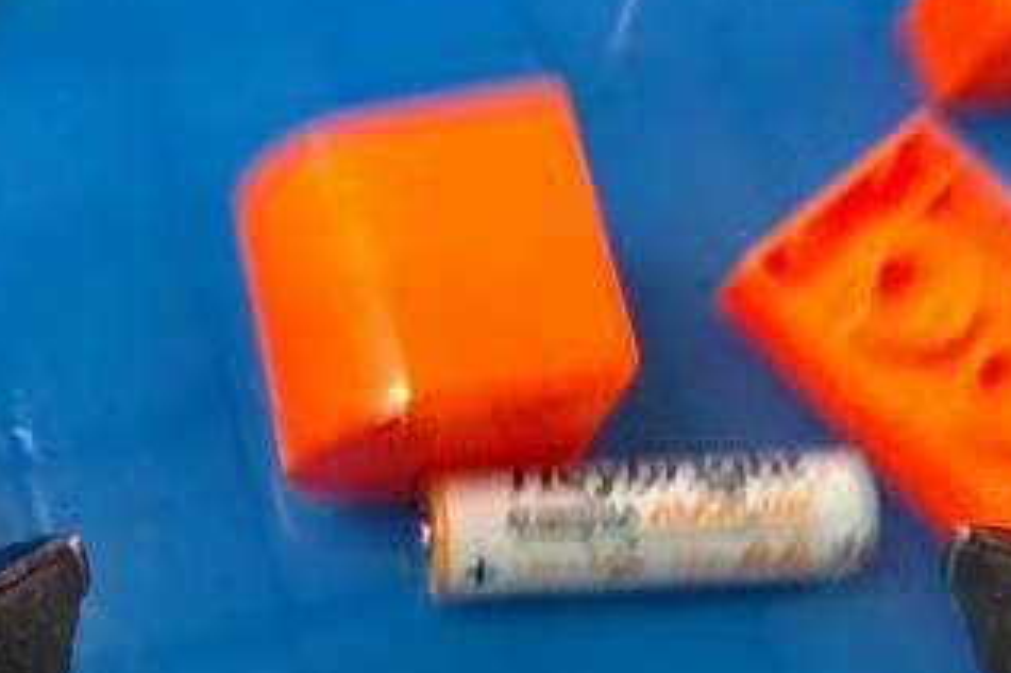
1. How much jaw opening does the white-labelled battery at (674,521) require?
1.4 centimetres
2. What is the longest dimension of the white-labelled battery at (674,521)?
4.8 centimetres
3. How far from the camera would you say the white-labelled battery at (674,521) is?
13.2 centimetres
